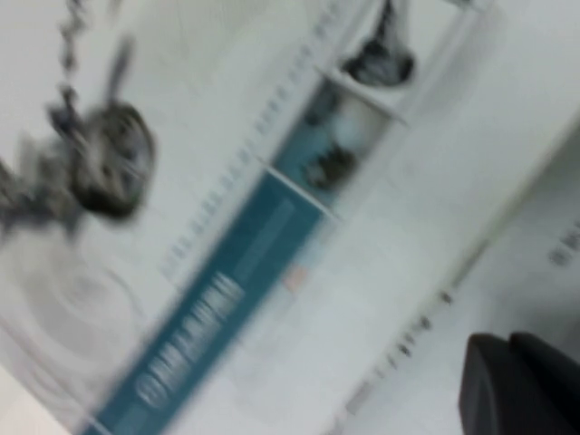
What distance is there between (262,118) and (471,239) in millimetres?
65

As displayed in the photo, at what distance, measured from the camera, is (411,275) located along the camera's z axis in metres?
0.135

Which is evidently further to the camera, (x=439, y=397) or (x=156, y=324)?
(x=156, y=324)

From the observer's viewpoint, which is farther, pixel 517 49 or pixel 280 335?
pixel 280 335

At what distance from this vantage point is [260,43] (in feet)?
0.506

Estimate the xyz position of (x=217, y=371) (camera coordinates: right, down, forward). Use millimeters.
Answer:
(-20, 41, 159)

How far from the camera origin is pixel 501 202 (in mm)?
126

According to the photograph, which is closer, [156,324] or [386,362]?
[386,362]

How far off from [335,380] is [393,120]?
68 mm

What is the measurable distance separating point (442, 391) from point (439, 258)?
0.032 meters

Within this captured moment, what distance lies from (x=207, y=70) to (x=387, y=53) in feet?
0.178

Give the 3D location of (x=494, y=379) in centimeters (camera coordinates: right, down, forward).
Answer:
(3.6, 2.6, 9.6)

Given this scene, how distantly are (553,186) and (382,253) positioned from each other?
41 mm

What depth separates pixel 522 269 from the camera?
12.4 centimetres

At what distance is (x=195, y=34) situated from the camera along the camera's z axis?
164mm

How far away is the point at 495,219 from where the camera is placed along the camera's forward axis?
12.6 cm

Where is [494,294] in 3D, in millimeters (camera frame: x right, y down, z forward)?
(47, 15, 126)

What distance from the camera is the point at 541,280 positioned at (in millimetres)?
122

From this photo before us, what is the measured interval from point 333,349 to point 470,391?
0.130 ft

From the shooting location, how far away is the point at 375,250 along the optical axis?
0.455ft

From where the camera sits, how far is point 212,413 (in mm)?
159
